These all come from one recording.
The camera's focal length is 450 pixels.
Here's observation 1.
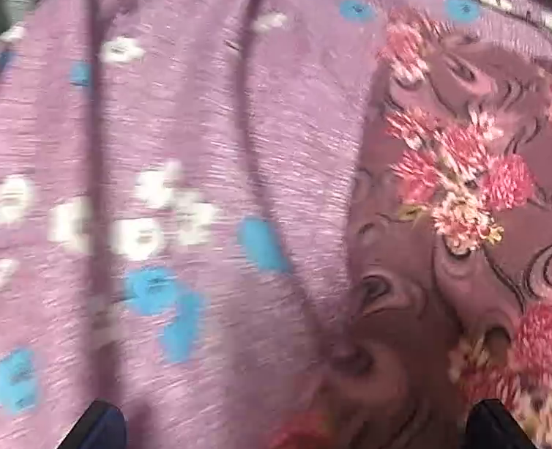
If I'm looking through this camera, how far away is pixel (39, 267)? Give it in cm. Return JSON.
{"value_cm": 12.9}
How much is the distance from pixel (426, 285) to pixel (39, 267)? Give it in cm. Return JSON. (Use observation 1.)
{"value_cm": 11.8}
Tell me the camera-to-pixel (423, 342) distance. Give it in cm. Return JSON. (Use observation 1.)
{"value_cm": 11.2}
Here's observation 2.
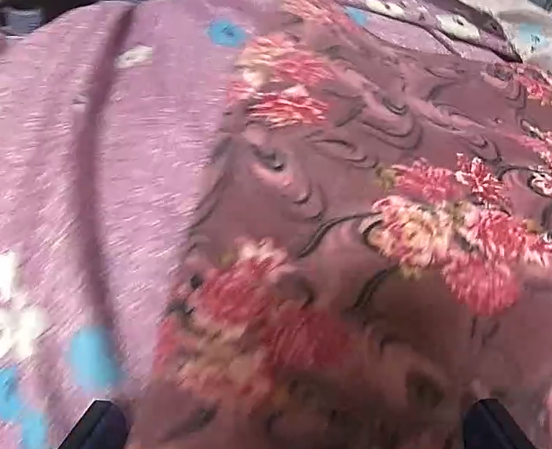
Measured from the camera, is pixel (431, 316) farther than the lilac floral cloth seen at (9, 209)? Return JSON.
{"value": false}
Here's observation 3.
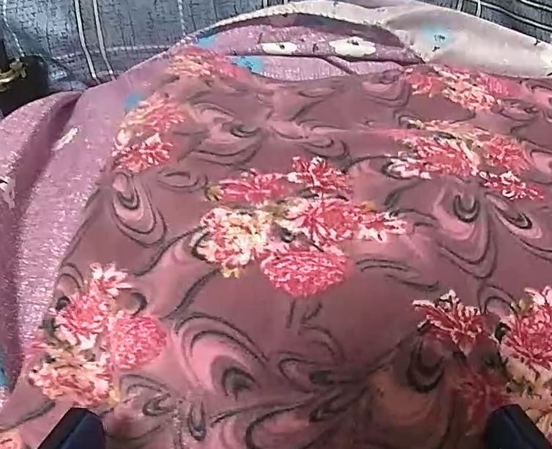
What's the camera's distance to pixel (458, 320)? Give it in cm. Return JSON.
{"value_cm": 11.4}
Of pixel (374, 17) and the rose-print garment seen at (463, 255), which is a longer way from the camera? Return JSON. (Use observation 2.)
{"value": "pixel (374, 17)"}
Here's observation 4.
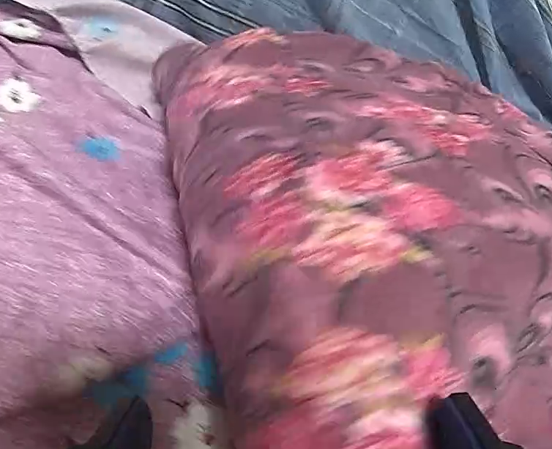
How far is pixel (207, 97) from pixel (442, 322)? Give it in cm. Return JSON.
{"value_cm": 15.7}
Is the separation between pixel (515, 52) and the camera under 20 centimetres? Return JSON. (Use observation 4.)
{"value": false}
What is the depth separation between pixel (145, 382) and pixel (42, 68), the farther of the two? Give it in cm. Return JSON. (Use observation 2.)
{"value_cm": 8.7}
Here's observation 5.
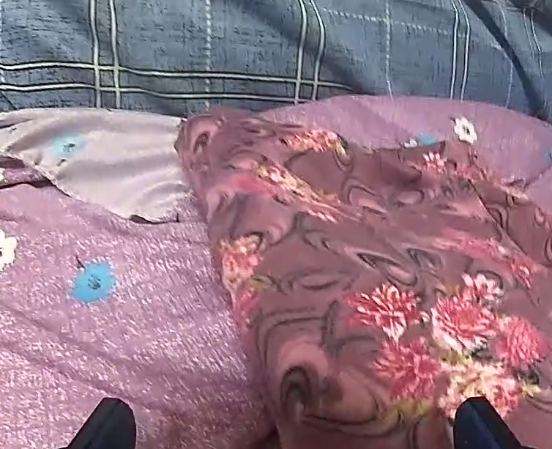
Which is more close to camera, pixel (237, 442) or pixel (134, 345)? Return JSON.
{"value": "pixel (237, 442)"}
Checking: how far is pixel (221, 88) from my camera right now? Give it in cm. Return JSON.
{"value_cm": 31.4}
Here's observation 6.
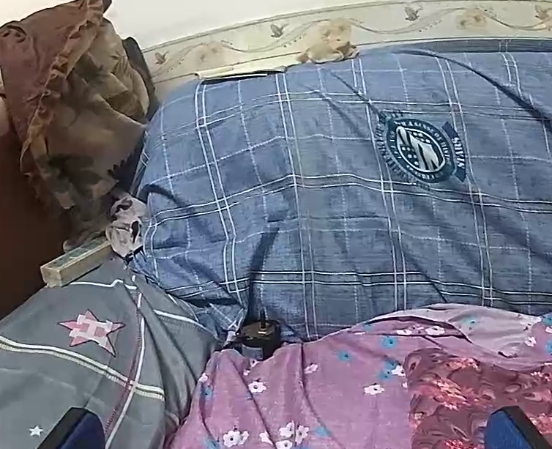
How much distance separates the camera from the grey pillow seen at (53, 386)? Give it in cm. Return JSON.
{"value_cm": 47.1}
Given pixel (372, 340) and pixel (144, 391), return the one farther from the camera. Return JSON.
{"value": "pixel (372, 340)"}
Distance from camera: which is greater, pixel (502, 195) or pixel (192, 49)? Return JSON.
{"value": "pixel (192, 49)"}
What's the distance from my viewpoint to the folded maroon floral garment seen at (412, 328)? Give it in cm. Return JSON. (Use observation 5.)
{"value_cm": 13.8}
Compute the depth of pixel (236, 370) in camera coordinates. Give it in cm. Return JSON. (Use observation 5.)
{"value_cm": 17.4}
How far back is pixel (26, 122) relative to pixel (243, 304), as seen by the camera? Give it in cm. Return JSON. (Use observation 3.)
{"value_cm": 13.6}
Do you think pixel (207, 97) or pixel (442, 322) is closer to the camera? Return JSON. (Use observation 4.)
{"value": "pixel (442, 322)"}
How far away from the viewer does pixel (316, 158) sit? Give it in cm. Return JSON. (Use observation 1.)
{"value_cm": 16.4}
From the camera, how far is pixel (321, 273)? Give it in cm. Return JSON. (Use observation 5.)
{"value_cm": 14.8}
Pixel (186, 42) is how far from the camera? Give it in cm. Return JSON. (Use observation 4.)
{"value_cm": 30.2}
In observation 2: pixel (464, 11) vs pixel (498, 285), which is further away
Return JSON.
{"value": "pixel (464, 11)"}
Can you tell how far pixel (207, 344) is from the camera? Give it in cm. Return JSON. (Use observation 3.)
{"value_cm": 12.5}
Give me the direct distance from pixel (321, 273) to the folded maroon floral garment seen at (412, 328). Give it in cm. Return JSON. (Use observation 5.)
{"value_cm": 3.5}
